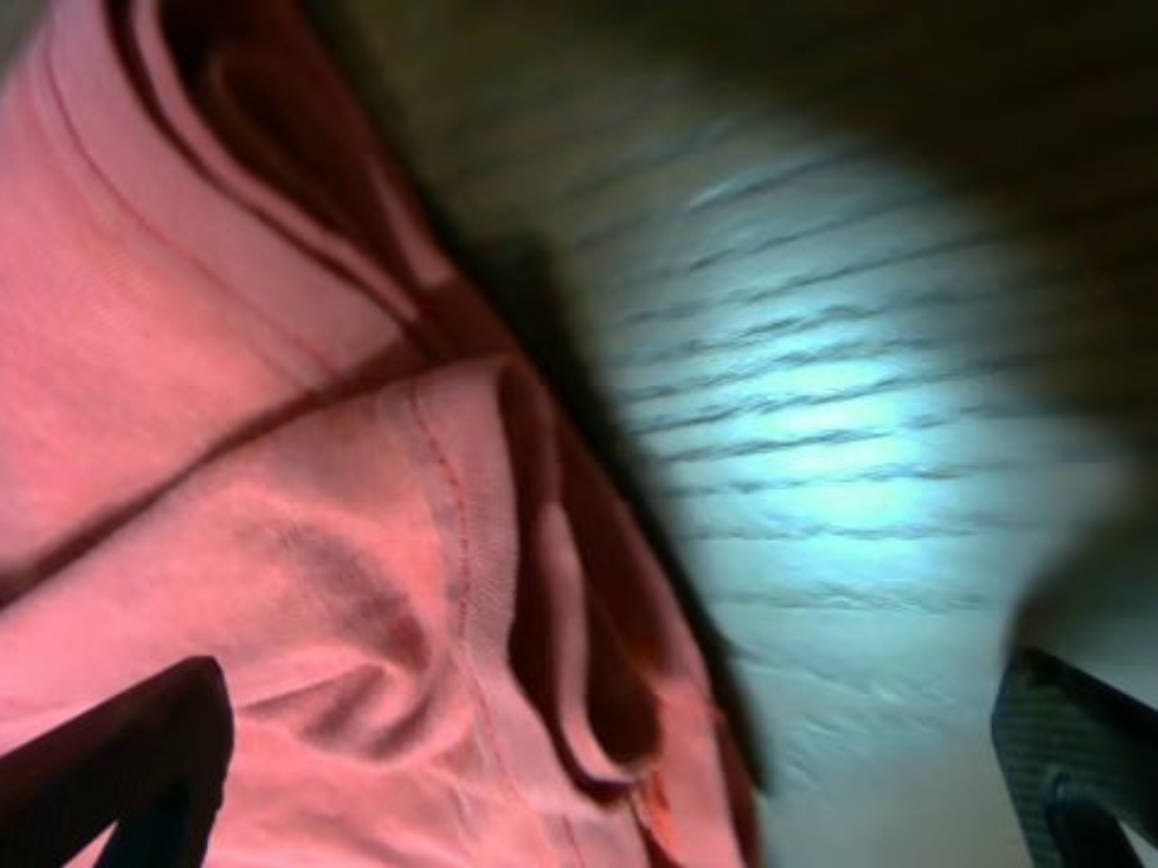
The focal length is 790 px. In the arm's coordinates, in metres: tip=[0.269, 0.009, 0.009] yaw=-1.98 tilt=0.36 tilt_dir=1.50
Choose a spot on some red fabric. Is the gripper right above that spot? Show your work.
Red fabric: pixel (213, 447)
Spot straight below the gripper: (655, 601)
Gap right in the picture ≈ -0.070 m
Gap up in the picture ≈ 0.013 m
Picture right, in the arm's axes = (cos(yaw), sin(yaw)) = (cos(-1.98), sin(-1.98)) = (-0.398, -0.917)
Picture up, in the arm's axes = (-sin(yaw), cos(yaw)) = (0.917, -0.398)
Move = gap right · picture right + gap up · picture up = -0.070 · (-0.398, -0.917) + 0.013 · (0.917, -0.398) = (0.040, 0.059) m
New position = tip + move = (0.269, 0.009) + (0.040, 0.059) = (0.309, 0.068) m
Length of the move = √(0.040² + 0.059²) = 0.071 m
Lined up (within 0.02 m)? 0.071 ≥ 0.02, so no
